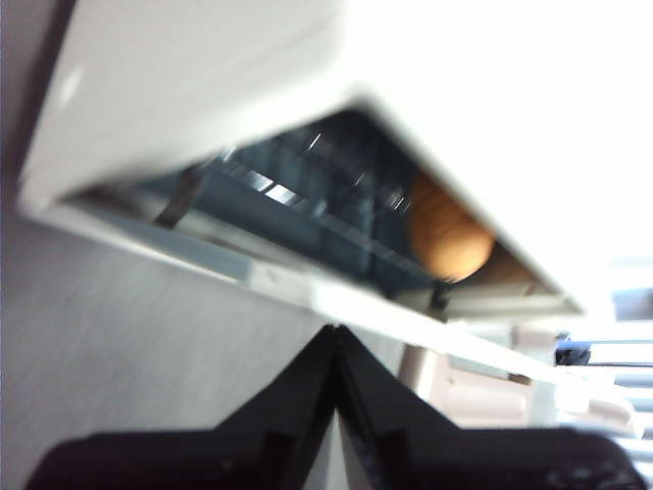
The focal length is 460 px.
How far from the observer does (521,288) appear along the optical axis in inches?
13.10

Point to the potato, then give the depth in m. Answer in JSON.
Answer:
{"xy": [445, 230], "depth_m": 0.291}

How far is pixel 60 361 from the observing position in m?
0.238

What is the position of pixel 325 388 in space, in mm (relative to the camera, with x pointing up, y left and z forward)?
(-34, 2, 110)

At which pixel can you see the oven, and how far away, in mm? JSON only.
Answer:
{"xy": [183, 93], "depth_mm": 132}

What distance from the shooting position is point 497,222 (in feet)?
0.632

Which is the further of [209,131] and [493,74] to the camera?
[493,74]

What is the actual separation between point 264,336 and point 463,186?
0.753 feet

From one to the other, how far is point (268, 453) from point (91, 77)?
17.5 cm

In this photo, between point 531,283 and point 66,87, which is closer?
point 66,87

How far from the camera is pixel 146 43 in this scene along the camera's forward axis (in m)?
0.156

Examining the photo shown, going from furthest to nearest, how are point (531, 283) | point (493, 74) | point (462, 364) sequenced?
point (462, 364)
point (531, 283)
point (493, 74)

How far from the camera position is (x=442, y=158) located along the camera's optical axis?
0.480 ft

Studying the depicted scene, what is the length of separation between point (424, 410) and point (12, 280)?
225 millimetres

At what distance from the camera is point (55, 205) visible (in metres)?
0.198

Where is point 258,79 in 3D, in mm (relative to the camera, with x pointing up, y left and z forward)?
(41, 19, 114)

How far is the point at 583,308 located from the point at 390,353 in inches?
8.55

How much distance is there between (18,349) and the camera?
22.5 centimetres

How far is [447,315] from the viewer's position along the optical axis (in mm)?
378
